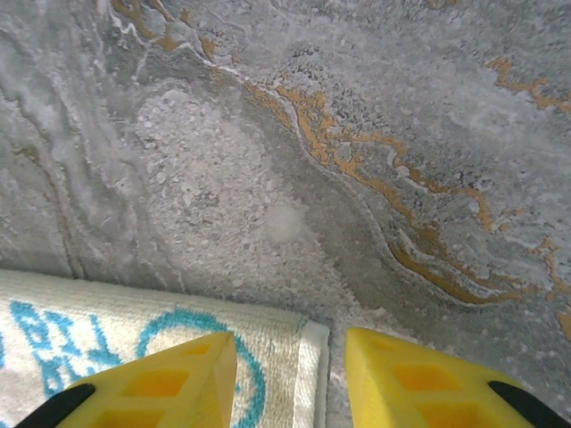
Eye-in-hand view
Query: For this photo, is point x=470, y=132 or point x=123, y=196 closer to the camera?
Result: Point x=470, y=132.
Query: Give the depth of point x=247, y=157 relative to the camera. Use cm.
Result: 11.1 cm.
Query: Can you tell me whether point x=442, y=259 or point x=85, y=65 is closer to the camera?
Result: Point x=442, y=259.
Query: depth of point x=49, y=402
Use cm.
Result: 5.8 cm.
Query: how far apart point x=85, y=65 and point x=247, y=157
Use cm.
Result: 7.4 cm.
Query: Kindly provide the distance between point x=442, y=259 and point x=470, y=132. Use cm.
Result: 3.4 cm.
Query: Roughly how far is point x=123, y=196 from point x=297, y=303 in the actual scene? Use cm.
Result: 7.6 cm.
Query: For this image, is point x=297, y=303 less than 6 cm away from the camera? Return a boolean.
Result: False
